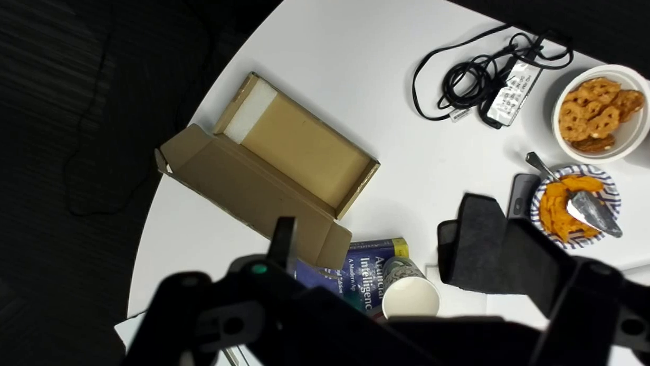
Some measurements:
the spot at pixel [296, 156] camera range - 68 cm
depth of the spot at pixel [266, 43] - 66 cm
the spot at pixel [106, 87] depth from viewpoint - 136 cm
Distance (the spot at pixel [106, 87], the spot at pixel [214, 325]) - 149 cm
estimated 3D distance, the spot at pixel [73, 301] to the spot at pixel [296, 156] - 134 cm
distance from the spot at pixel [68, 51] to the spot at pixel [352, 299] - 131 cm
